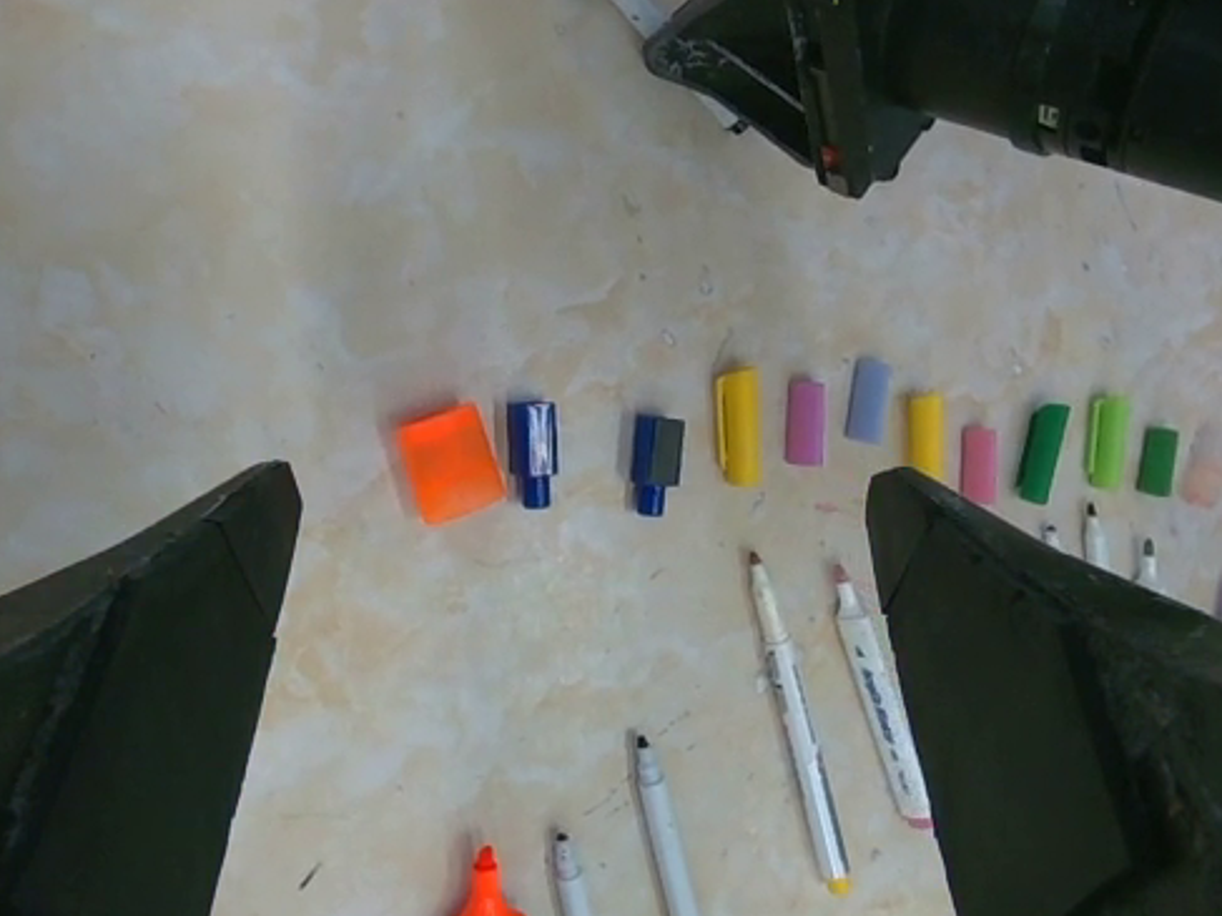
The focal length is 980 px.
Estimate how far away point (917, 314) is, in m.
0.387
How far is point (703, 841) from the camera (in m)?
0.343
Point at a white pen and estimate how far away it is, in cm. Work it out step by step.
Pixel: (781, 656)
Edge pixels: (754, 553), (841, 893)
Size in the image = sqrt((841 - 754)^2 + (893 - 553)^2) = 351 px
Actual size: about 13.3 cm
Distance from the camera = focal length * actual size / size in the image = 980 * 13.3 / 351 = 37.1 cm
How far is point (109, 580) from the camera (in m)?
0.099
